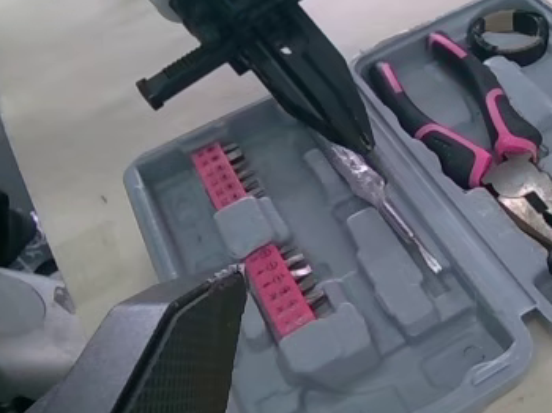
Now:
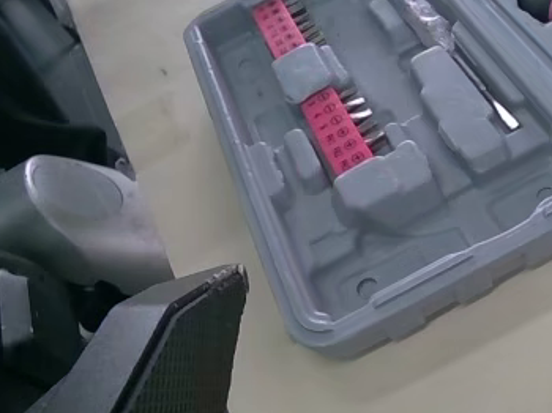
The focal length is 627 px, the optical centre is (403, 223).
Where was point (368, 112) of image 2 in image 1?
[307, 269]
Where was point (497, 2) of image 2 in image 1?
[423, 167]
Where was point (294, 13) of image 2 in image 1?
[232, 160]
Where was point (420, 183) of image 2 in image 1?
[360, 348]
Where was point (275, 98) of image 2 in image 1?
[216, 245]
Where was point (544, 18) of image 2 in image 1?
[465, 185]
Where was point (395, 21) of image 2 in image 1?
[329, 174]
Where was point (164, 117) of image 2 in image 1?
[103, 256]
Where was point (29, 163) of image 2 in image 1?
out of view
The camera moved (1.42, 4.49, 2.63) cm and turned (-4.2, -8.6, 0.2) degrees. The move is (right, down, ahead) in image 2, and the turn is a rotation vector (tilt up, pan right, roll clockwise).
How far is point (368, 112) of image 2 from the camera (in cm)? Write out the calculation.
In image 1: (307, 269)
Lens distortion: small
Without the rotation = (307, 269) rotated by (4.2, 8.6, -0.2) degrees = (402, 223)
Disparity in y = 223 − 112 = 111 px
Pixels from centre = 223 − 223 = 0 px
Depth = (focal length × move down − pixels from centre × move ahead) / disparity = (627 × 4.49 − 0 × 2.63) / 111 = (2815.23 − 0) / 111 = 2815.23 / 111 = 25.4 cm
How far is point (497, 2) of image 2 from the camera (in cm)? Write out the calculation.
In image 1: (423, 167)
Lens distortion: small
Without the rotation = (423, 167) rotated by (4.2, 8.6, -0.2) degrees = (519, 119)
Disparity in y = 119 − 2 = 117 px
Pixels from centre = 119 − 223 = -104 px
Depth = (focal length × move down − pixels from centre × move ahead) / disparity = (627 × 4.49 − (-104) × 2.63) / 117 = (2815.23 − (-273.52)) / 117 = 3088.75 / 117 = 26.4 cm
